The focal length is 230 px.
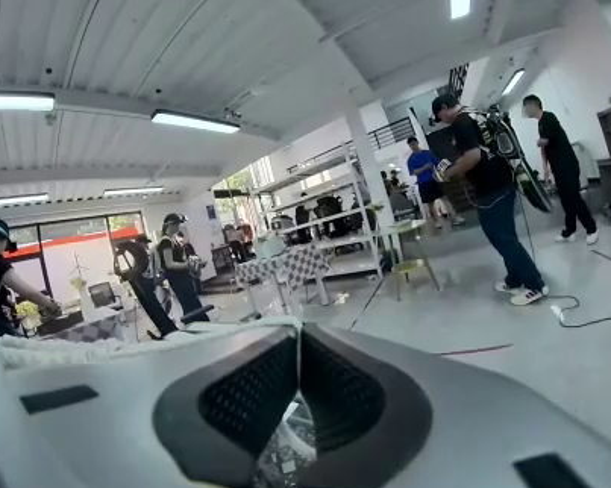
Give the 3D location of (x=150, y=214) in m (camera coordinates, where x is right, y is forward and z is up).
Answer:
(-3.303, 4.300, 0.554)

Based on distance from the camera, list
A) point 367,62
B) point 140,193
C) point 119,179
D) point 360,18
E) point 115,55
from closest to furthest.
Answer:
point 115,55, point 360,18, point 367,62, point 119,179, point 140,193

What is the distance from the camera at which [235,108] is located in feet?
9.142

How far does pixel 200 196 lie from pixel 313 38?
4280 mm

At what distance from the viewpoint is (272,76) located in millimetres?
2308

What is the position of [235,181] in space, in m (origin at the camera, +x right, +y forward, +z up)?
(-1.596, 4.926, 1.411)

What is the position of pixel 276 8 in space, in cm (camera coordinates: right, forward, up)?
(-24.8, 134.1, 200.2)

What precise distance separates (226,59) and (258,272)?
2.327 meters

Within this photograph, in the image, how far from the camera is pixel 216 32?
1.438 meters

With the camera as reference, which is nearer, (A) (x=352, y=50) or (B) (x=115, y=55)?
(B) (x=115, y=55)

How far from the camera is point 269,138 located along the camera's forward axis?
375.9cm

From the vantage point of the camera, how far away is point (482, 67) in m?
2.615

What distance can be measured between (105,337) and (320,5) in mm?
3129

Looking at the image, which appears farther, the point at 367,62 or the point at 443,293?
the point at 367,62

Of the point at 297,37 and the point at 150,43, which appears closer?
the point at 150,43

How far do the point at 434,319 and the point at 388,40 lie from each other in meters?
3.084

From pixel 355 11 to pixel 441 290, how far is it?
116.09 inches

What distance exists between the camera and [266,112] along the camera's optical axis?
3166 mm

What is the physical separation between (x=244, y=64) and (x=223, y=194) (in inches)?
124.42

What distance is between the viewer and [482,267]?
2.236 meters

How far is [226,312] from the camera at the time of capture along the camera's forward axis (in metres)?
3.447

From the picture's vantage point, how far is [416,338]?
5.260 ft

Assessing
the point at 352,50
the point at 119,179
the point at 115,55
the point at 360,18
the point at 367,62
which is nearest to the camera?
the point at 115,55
